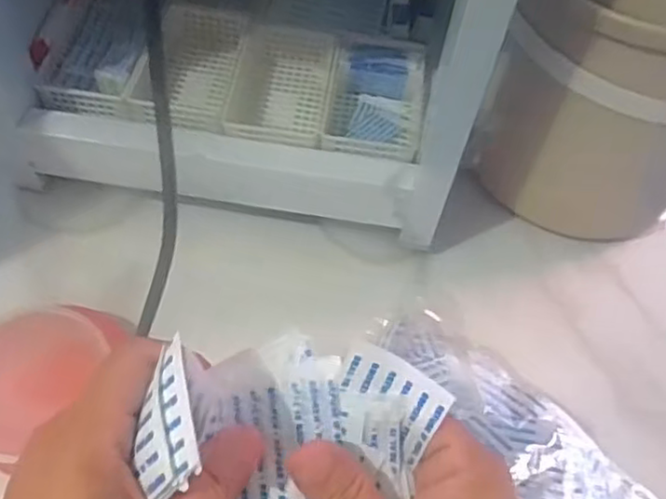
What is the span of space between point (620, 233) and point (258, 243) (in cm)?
31.6

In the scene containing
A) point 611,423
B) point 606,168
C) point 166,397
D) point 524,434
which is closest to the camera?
point 166,397

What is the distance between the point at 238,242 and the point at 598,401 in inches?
12.36

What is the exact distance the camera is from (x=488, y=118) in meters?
0.55

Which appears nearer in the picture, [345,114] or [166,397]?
[166,397]

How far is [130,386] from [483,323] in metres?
0.35

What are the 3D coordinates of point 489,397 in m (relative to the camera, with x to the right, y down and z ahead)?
(0.108, 0.102, 0.469)

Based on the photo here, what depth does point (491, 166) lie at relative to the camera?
57.3cm

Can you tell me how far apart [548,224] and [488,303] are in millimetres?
110

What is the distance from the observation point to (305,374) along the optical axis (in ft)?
0.95

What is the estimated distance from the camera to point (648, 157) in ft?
1.81

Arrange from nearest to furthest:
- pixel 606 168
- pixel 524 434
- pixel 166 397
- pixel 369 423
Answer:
pixel 166 397
pixel 369 423
pixel 524 434
pixel 606 168

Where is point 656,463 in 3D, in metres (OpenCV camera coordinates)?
(0.234, 0.155, 0.498)

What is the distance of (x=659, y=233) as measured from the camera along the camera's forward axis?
0.61m

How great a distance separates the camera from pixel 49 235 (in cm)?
57.6

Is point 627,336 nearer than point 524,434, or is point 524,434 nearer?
point 524,434

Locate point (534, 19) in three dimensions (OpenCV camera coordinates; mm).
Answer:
(139, -159, 472)

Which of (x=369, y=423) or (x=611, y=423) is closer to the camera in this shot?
(x=369, y=423)

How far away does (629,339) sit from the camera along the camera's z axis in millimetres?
539

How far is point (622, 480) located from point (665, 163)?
9.81 inches

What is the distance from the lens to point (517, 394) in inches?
19.05

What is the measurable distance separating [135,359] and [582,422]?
1.251 ft

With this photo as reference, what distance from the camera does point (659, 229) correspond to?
605 mm
